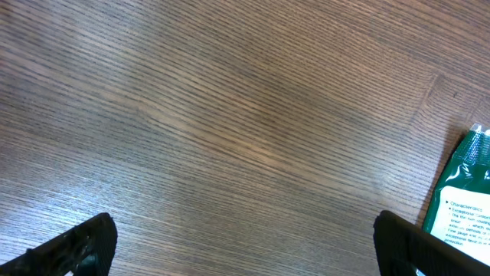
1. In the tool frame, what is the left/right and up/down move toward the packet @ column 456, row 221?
right 15.6 centimetres, down 6.3 centimetres
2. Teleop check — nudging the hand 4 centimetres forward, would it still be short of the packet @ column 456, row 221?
yes
